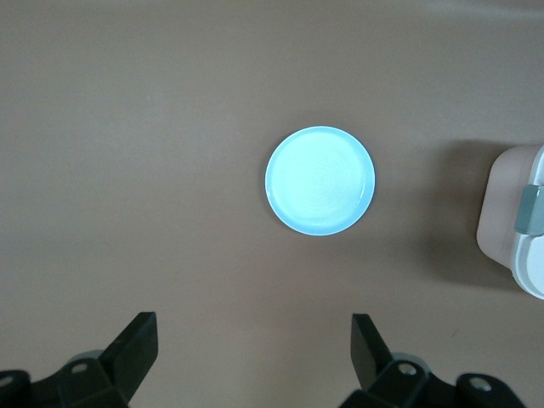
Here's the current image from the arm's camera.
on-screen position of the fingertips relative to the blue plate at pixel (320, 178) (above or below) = below
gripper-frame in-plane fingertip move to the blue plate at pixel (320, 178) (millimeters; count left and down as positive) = -88, -76
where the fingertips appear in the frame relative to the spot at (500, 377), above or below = above
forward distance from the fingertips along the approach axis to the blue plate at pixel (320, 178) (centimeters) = 41
